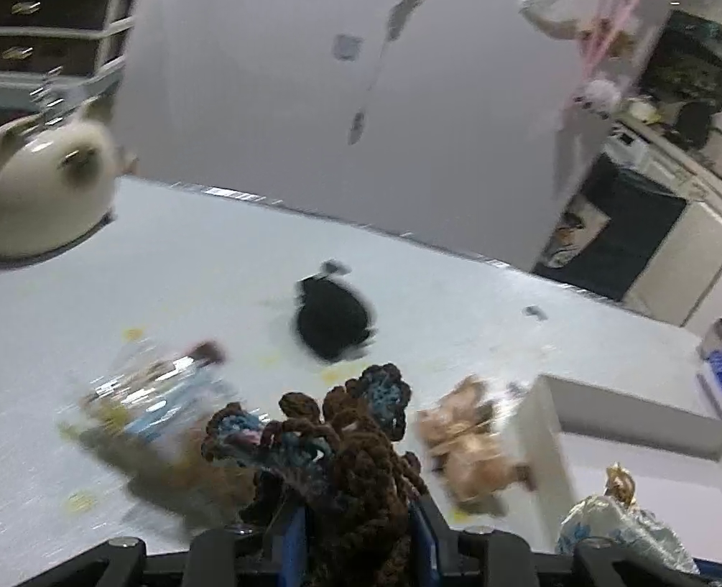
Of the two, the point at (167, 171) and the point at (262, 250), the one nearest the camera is the point at (262, 250).
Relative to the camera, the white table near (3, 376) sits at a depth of 319 millimeters.
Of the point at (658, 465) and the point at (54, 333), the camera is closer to the point at (54, 333).
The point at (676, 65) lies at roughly 2869 millimeters from the camera.
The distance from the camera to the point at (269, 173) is 1246 millimeters.
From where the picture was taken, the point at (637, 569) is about 74 millimeters away.
